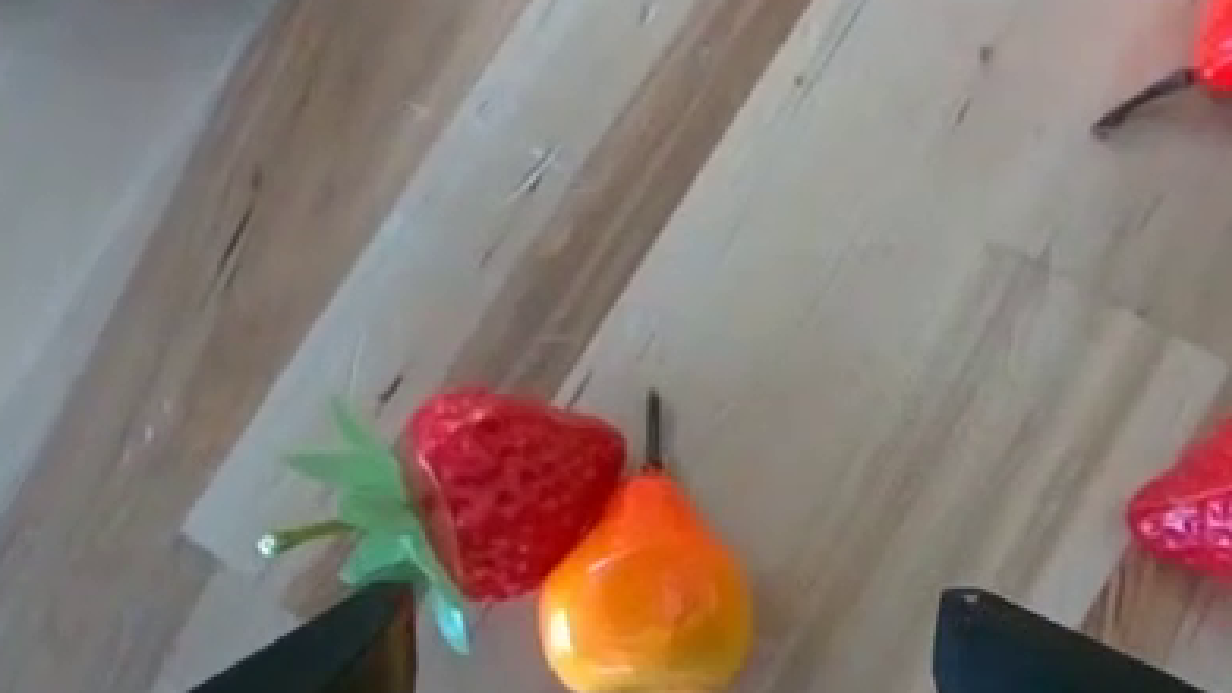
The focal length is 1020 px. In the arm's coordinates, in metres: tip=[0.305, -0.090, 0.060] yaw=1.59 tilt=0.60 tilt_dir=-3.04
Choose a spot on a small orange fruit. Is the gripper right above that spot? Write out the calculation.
Small orange fruit: pixel (644, 612)
Where the gripper would land: (665, 657)
Gap right in the picture ≈ -0.003 m
Gap up in the picture ≈ 0.006 m
Picture right, in the arm's axes = (cos(yaw), sin(yaw)) = (cos(1.59), sin(1.59)) = (-0.019, 1.000)
Picture up, in the arm's axes = (-sin(yaw), cos(yaw)) = (-1.000, -0.019)
Move = gap right × picture right + gap up × picture up = -0.003 × (-0.019, 1.000) + 0.006 × (-1.000, -0.019) = (-0.006, -0.003) m
New position = tip + move = (0.305, -0.090) + (-0.006, -0.003) = (0.299, -0.093) m
Length of the move = √((-0.006)² + (-0.003)²) = 0.007 m
Lined up (within 0.02 m)? 0.007 < 0.02, so yes
